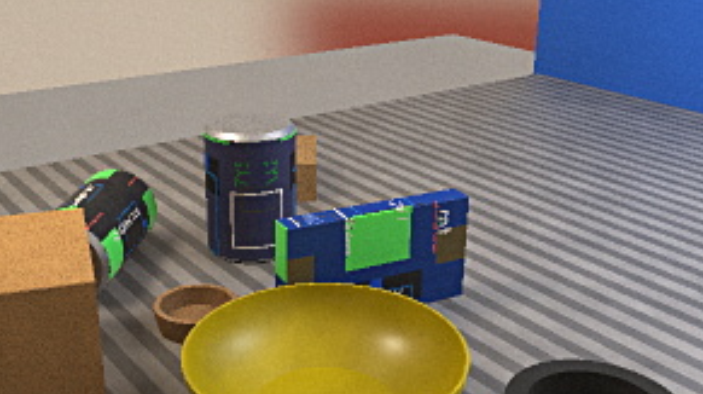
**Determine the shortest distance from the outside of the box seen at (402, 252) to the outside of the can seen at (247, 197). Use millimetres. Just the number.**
94

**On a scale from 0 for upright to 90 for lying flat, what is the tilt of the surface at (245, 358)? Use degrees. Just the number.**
55

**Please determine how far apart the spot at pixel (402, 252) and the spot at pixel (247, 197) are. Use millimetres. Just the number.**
138

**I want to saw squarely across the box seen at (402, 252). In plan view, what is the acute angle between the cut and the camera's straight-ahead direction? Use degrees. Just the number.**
28

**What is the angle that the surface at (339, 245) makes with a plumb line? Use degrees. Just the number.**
0

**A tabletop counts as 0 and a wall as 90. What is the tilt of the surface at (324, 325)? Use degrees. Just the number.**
43

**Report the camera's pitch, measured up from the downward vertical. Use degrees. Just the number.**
69

